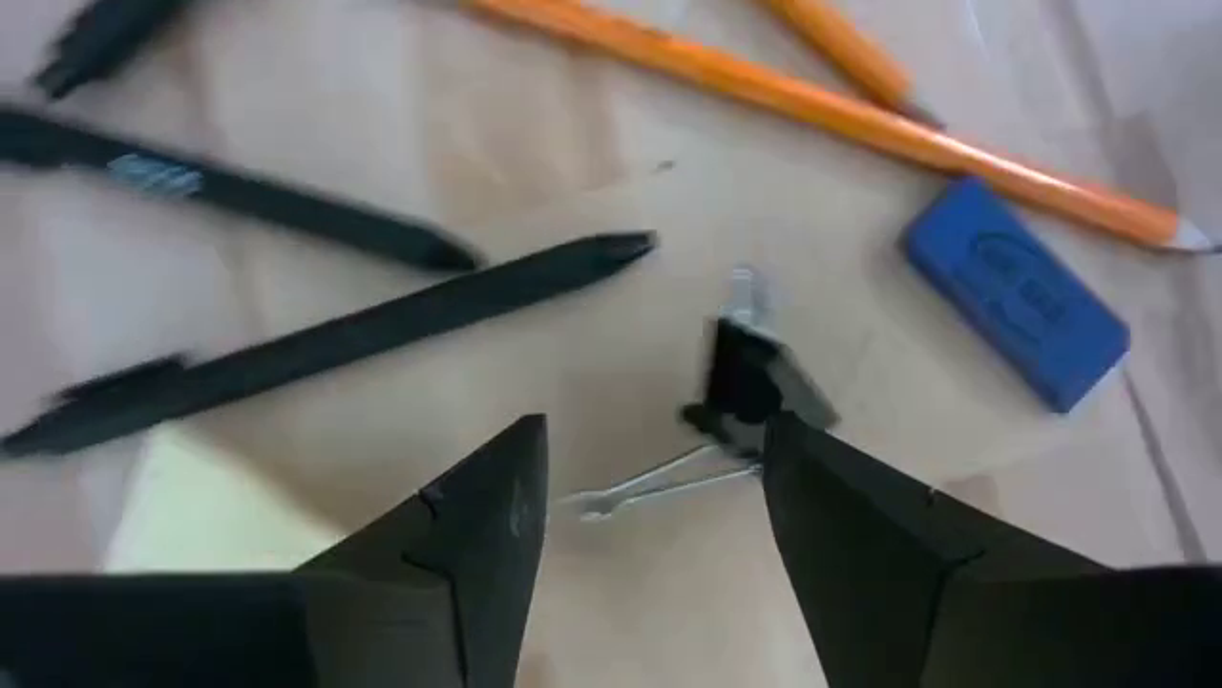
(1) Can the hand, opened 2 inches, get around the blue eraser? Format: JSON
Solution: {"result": true}
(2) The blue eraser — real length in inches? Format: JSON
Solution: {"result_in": 1.9}
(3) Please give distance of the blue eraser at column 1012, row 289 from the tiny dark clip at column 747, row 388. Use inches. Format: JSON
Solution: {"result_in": 2.4}
